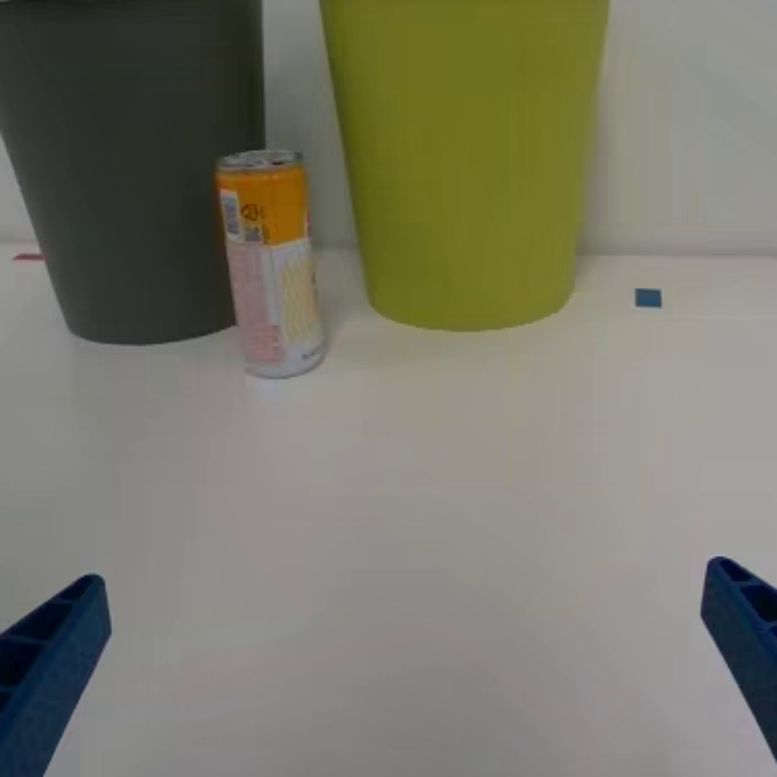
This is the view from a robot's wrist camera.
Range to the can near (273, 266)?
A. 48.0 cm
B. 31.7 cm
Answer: A.
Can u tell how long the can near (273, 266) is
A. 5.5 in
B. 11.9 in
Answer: A.
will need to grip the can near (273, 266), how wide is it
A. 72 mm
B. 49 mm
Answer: B.
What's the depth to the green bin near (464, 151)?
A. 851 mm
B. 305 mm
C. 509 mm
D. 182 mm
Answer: C.
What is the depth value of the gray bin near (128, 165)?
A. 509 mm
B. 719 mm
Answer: A.
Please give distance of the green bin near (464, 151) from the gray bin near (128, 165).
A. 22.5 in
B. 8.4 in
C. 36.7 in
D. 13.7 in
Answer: B.
